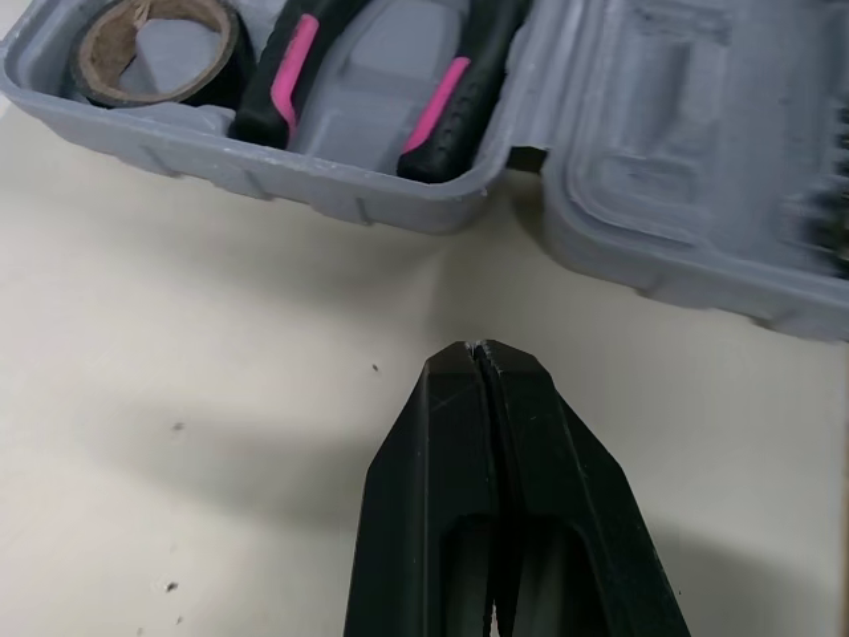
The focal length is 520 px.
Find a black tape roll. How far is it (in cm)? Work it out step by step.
Location: (104, 52)
Edge pixels: (72, 51), (252, 55)
Size in the image = √((252 − 72)² + (55 − 51)²) = 180 px
Real size ≈ 4.4 cm
Distance from the camera = focal length × real size / size in the image = 520 × 4.4 / 180 = 12.7 cm
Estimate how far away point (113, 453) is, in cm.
10.4
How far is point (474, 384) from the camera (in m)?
0.076
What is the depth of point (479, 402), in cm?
7.2
